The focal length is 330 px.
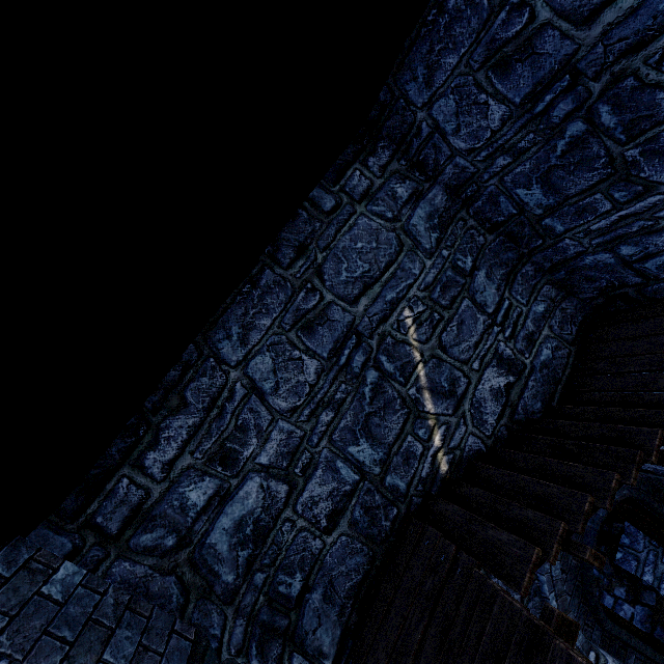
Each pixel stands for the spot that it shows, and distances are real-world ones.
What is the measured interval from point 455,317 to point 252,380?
2928 millimetres

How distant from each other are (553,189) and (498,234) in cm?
96

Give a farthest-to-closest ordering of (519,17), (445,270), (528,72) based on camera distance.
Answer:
(445,270) → (528,72) → (519,17)

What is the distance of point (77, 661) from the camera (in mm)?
2006

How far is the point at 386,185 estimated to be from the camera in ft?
15.7

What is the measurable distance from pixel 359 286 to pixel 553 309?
3288mm

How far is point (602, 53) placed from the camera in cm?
300

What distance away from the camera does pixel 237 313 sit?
12.7 feet

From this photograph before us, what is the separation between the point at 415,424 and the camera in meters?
4.27

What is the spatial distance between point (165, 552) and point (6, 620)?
1368 mm

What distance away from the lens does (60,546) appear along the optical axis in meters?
2.81

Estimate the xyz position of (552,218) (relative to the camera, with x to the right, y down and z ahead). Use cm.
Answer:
(303, -156, 456)

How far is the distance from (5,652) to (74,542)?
1129mm

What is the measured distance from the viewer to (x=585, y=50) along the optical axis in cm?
304

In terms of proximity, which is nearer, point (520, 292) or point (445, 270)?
point (445, 270)

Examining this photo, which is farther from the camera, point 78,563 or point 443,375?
point 443,375

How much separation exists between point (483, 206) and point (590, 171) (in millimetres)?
1306

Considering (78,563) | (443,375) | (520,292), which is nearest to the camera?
(78,563)

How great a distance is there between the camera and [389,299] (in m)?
4.48

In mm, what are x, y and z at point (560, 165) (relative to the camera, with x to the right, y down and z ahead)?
(2723, -1982, 3951)

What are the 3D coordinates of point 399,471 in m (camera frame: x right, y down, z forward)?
(0.84, 1.73, 4.11)

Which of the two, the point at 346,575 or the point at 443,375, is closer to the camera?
the point at 346,575

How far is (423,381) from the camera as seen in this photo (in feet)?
14.5
